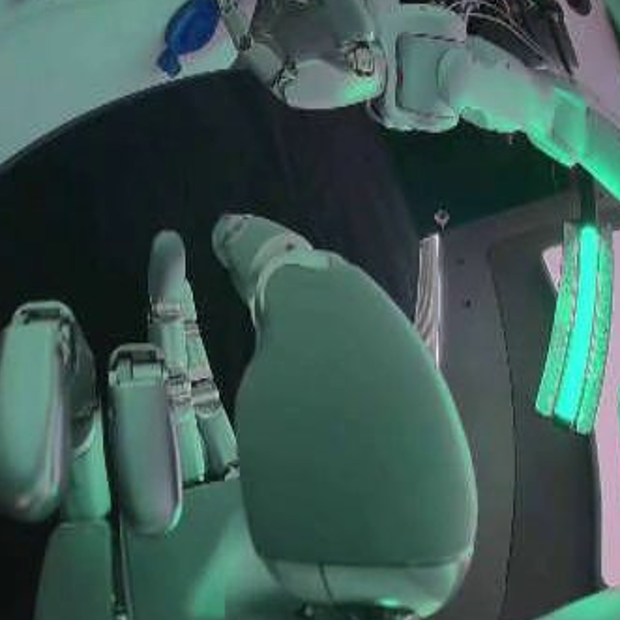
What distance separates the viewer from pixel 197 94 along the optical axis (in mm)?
265

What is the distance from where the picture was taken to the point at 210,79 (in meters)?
0.29

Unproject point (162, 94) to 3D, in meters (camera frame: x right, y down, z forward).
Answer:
(-0.158, -0.207, 0.219)

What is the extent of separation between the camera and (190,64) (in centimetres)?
23.1

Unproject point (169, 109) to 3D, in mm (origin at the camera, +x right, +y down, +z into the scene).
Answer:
(-151, -193, 229)

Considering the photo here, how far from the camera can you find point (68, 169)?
13.9 centimetres

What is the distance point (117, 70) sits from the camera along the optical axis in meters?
0.14

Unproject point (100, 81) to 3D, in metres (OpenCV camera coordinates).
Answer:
(-0.166, -0.166, 0.132)

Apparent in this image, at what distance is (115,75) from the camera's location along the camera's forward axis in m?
0.14

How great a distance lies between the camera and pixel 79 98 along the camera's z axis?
0.12 m

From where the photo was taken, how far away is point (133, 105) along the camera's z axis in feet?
0.62

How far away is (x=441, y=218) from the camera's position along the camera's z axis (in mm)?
2749
